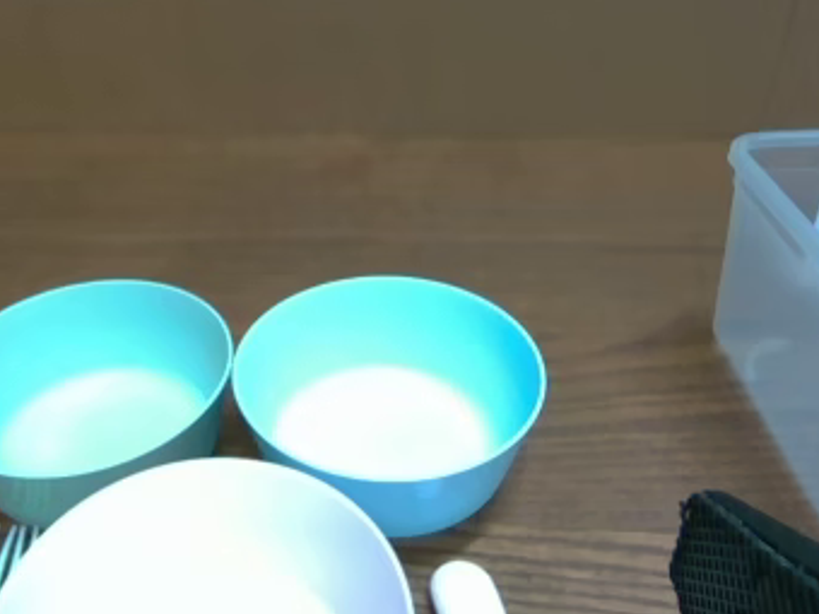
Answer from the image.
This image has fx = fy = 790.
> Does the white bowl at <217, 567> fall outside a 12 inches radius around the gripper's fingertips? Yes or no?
no
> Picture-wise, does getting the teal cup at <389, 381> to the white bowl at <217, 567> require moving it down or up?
down
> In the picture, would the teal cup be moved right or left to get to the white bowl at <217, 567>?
left
